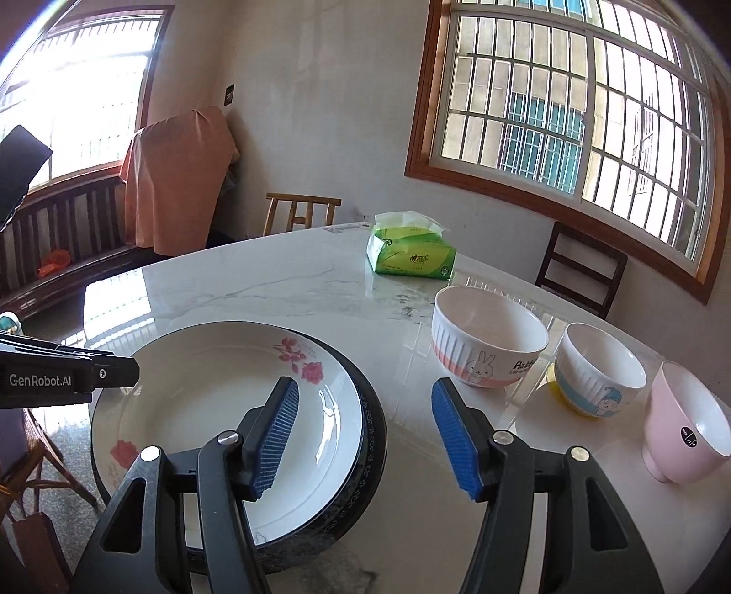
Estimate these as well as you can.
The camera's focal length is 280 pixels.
Input: how far between the rabbit bowl near 489,352 and the green tissue pack near 411,255
(a) 26.1 centimeters
(b) 12.1 centimeters
(c) 5.6 centimeters
Output: (a) 26.1 centimeters
Input: How much further from the lens than the blue-and-yellow bowl near 599,374 is pixel 342,317?
(a) 29.5 centimeters
(b) 14.5 centimeters
Output: (b) 14.5 centimeters
Input: Camera-to-rabbit bowl near 489,352 range?
(a) 19.5 centimeters
(b) 11.8 centimeters
(c) 32.3 centimeters
(d) 7.1 centimeters
Output: (a) 19.5 centimeters
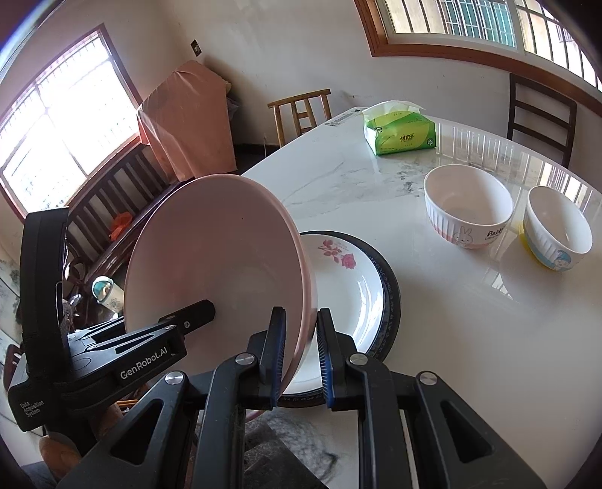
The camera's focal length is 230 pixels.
Input: how far between the table near 470,357 and pixel 233,241
(a) 12.6 centimeters
(b) 43.4 centimeters
(c) 23.4 centimeters
(d) 6.8 centimeters
Output: (c) 23.4 centimeters
Input: Camera-to-rose-patterned plate near 350,286 range?
(a) 69.1 centimeters
(b) 22.9 centimeters
(c) 39.8 centimeters
Output: (b) 22.9 centimeters
